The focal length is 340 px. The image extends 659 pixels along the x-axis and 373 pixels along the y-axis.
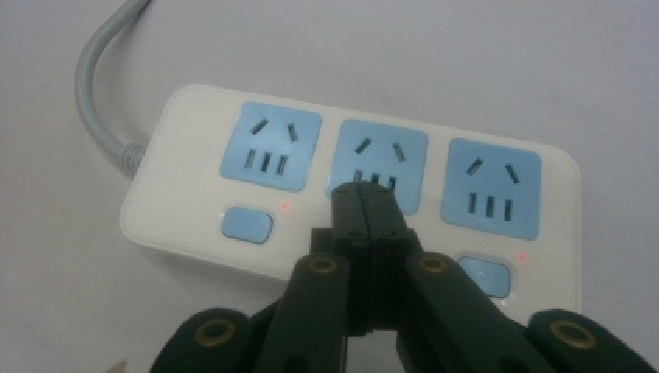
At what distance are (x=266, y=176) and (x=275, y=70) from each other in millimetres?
76

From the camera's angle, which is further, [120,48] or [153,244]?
[120,48]

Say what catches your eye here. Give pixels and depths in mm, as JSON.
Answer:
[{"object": "power strip", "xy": [317, 204], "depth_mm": 123}]

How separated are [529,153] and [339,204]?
3.27 inches

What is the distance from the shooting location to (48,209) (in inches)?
6.26

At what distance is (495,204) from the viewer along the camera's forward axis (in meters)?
0.120

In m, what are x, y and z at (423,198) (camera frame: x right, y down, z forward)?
(0.034, 0.004, 0.122)

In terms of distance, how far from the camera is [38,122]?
17.4cm

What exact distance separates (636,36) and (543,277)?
15.4 centimetres

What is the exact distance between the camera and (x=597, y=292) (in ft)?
0.452

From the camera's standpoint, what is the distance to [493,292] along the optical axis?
0.111 m

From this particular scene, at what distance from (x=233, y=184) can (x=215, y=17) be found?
0.384ft

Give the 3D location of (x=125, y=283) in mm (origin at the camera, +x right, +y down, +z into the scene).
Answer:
(-89, 43, 147)

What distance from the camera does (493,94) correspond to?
169 mm

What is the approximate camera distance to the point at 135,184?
5.13 inches

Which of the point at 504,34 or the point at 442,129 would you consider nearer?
the point at 442,129

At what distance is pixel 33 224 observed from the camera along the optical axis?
157 mm
